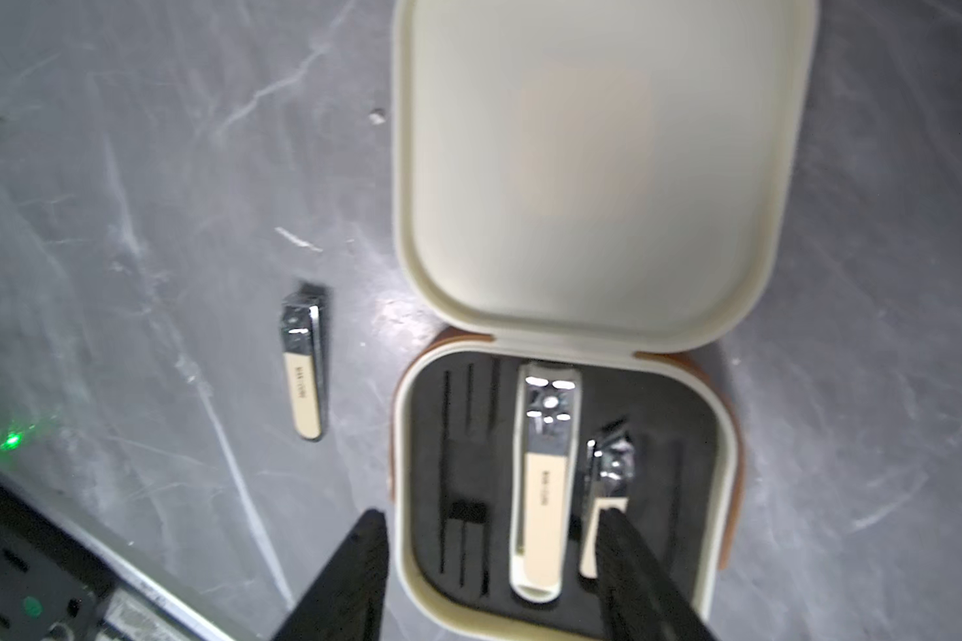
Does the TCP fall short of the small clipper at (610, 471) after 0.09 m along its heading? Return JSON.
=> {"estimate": false}
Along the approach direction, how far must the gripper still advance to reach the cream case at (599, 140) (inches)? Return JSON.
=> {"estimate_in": 3.0}
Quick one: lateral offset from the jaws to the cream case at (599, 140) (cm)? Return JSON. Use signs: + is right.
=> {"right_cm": 4.0}
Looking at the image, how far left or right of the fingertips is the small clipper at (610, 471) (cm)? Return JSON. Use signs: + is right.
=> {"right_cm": 4.6}
